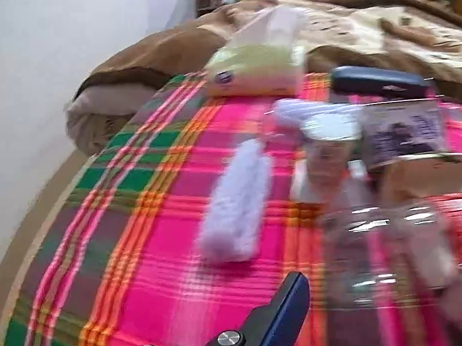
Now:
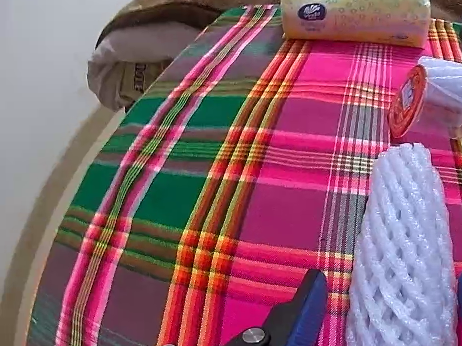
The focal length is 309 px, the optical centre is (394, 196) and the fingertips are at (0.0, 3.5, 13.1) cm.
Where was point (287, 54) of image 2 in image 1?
[210, 106]
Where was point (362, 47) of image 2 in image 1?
[259, 98]
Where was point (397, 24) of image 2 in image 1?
[278, 81]
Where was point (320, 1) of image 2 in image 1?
[229, 70]
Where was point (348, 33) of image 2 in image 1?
[247, 90]
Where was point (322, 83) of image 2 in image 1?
[228, 122]
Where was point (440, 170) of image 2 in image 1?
[281, 161]
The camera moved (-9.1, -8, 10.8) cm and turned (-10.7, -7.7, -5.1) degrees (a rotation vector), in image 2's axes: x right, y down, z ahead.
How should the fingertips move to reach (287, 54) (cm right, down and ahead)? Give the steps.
Same point in image 1: (210, 106)
Lens distortion: too large to triangulate
Depth by eye ~ 23.3 cm
Right of the camera ~ -9.2 cm
Down from the camera ~ -12.2 cm
Offset = (right, down, depth) - fingertips = (-9.2, -12.2, 23.3) - (0.0, 3.5, 13.1) = (-9.2, -15.7, 10.2) cm
Is that point where the fingertips would close? no
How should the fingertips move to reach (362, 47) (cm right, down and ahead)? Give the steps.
Same point in image 1: (259, 98)
Lens distortion: too large to triangulate
Depth by eye ~ 25.2 cm
Right of the camera ~ -2.9 cm
Down from the camera ~ -13.3 cm
Offset = (right, down, depth) - fingertips = (-2.9, -13.3, 25.2) - (0.0, 3.5, 13.1) = (-2.9, -16.8, 12.1) cm
Is that point where the fingertips would close? no
